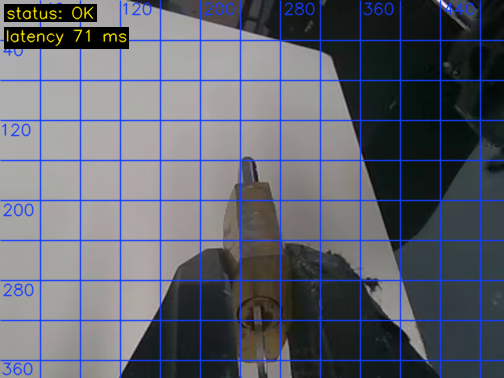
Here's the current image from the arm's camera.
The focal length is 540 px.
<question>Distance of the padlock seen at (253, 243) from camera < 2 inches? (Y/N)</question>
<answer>N</answer>
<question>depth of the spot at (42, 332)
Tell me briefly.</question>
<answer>Roughly 8.5 inches.</answer>
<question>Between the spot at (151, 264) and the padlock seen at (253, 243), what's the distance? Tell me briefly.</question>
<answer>About 7.2 inches, straight-line.</answer>
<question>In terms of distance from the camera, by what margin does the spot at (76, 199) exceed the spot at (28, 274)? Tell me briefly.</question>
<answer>About 1.9 inches further away.</answer>
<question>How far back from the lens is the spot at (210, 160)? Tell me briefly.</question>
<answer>14.0 inches or so.</answer>
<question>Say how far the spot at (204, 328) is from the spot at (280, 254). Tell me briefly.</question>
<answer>Around 0.9 inches, point to point.</answer>
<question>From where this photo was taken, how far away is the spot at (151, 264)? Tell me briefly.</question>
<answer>Somewhere near 10.4 inches.</answer>
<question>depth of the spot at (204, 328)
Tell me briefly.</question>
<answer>I'd say 2.8 inches.</answer>
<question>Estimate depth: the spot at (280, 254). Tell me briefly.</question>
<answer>Close to 3.5 inches.</answer>
